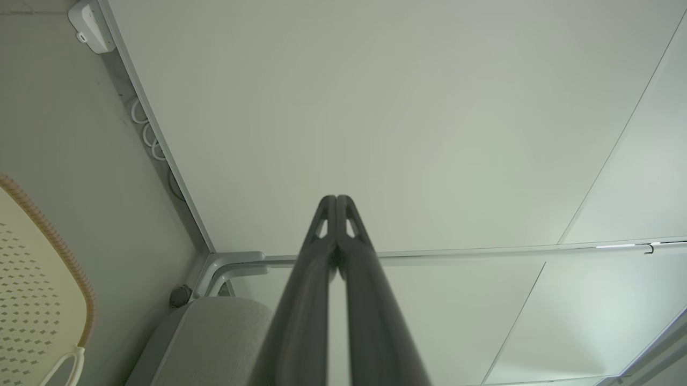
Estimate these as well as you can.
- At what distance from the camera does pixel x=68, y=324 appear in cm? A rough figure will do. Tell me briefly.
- About 35 centimetres from the camera.
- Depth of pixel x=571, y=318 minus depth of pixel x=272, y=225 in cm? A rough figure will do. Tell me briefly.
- Pixel x=571, y=318 sits 27 centimetres further back.
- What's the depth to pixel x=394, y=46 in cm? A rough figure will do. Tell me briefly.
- It's roughly 54 centimetres from the lens.
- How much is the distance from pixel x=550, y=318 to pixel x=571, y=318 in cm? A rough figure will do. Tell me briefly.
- The distance is about 10 centimetres.
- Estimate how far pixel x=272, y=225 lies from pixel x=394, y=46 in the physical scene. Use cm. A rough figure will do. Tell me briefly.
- 59 centimetres
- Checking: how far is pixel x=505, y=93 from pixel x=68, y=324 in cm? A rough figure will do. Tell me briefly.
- I get 89 centimetres.
